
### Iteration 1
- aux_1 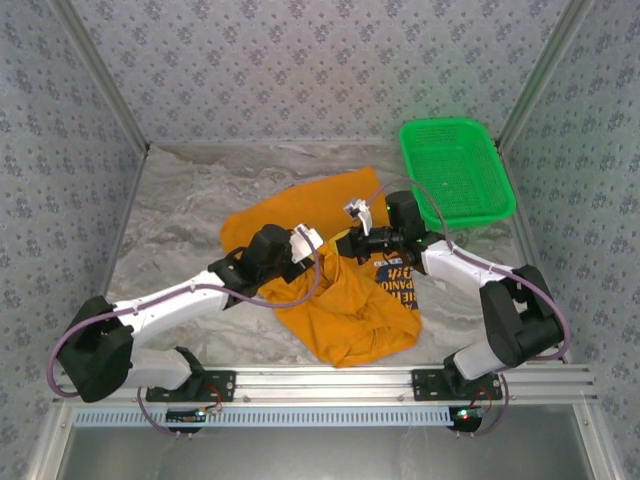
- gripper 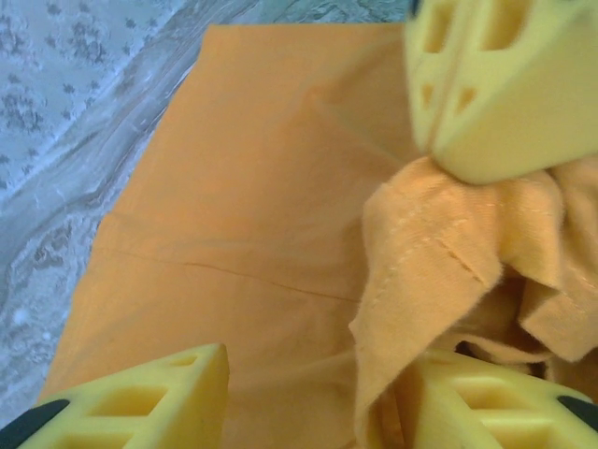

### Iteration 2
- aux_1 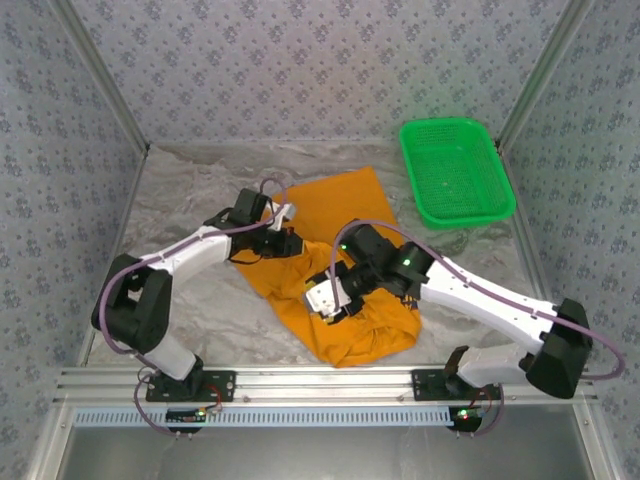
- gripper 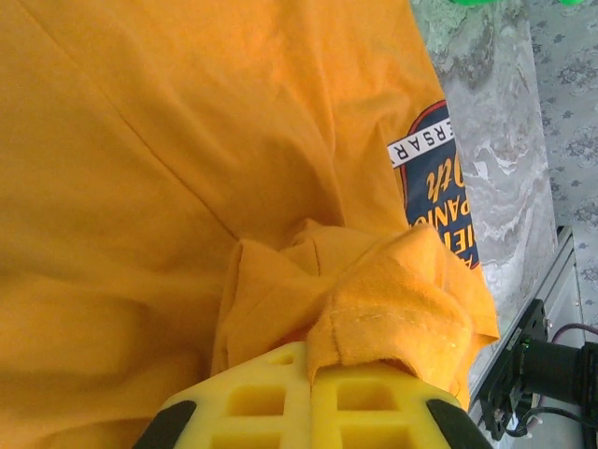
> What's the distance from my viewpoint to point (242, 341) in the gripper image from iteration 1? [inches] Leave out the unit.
9.6
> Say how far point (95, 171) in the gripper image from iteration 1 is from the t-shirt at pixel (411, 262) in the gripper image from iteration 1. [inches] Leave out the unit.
16.0
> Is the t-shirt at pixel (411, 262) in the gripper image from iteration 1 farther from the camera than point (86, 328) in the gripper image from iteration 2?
no
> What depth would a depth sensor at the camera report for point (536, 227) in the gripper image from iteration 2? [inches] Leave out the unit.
20.1
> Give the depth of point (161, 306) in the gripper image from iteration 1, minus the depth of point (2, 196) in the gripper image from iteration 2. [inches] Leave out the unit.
6.4
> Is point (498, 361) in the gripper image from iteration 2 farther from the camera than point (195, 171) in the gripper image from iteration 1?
yes
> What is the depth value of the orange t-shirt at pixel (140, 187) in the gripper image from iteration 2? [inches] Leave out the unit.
5.8
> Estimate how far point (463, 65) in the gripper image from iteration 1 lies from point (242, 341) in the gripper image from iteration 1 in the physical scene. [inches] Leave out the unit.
8.6
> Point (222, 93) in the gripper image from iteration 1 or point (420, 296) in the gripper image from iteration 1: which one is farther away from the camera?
point (222, 93) in the gripper image from iteration 1
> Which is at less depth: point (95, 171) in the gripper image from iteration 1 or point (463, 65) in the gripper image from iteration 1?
point (463, 65) in the gripper image from iteration 1
